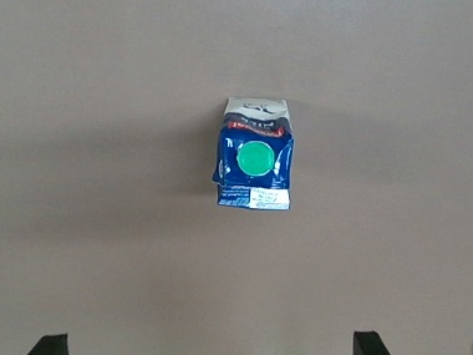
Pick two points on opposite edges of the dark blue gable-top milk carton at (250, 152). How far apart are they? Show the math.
True size ≈ 6.8 cm
Opposite edges: (218, 151), (290, 155)
Size in pixels = √((290 - 218)² + (155 - 151)²) = 72 px
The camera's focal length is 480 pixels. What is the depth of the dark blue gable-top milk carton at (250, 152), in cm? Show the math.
Distance = focal length · true size / size in pixels = 480 · 6.8 / 72 = 45.3 cm
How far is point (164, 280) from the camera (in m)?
0.70
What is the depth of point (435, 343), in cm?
72.1
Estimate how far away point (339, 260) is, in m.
0.69
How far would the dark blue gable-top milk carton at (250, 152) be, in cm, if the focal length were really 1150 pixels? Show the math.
Distance = focal length · true size / size in pixels = 1150 · 6.8 / 72 = 108.6 cm
